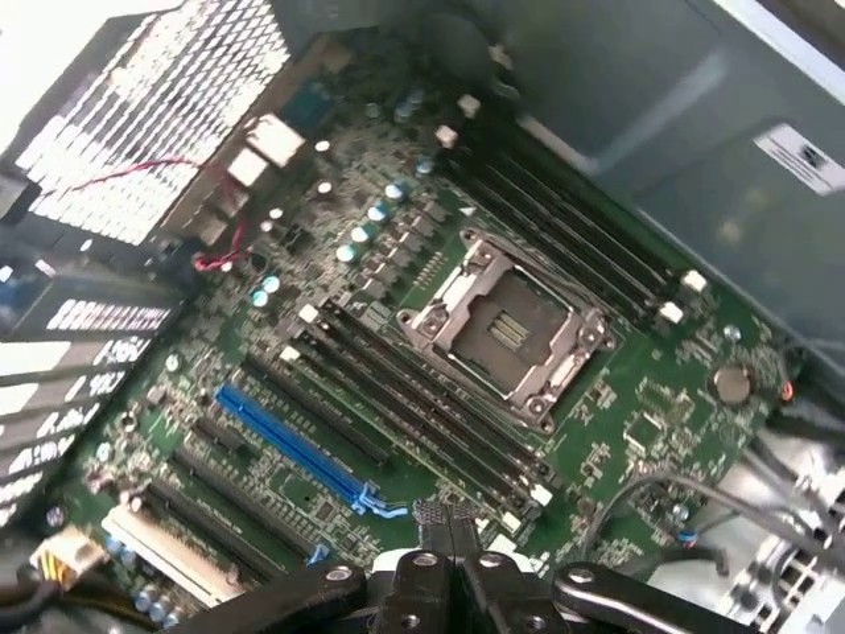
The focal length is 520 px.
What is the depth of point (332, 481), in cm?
26.5
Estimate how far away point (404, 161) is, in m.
0.280
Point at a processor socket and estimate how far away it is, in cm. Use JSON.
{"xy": [518, 336], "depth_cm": 27.9}
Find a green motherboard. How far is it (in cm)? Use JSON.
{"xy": [318, 333], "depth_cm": 27.4}
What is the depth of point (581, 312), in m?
0.279
